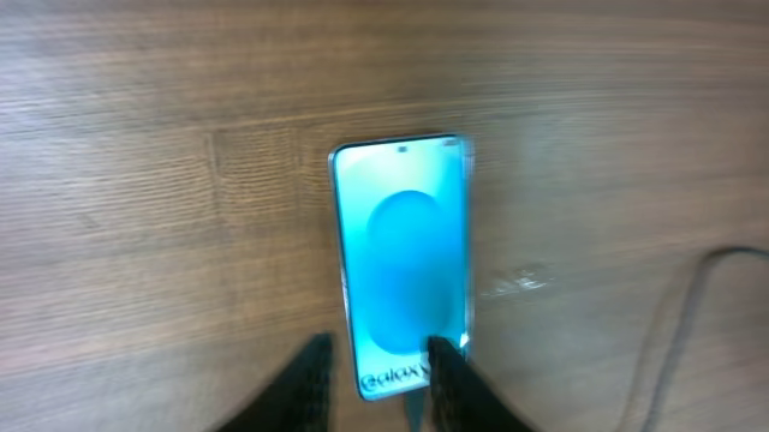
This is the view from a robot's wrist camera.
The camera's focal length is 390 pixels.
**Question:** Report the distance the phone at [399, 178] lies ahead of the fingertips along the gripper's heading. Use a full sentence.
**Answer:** The along-axis distance from the fingertips to the phone at [399, 178] works out to 11.0 centimetres.

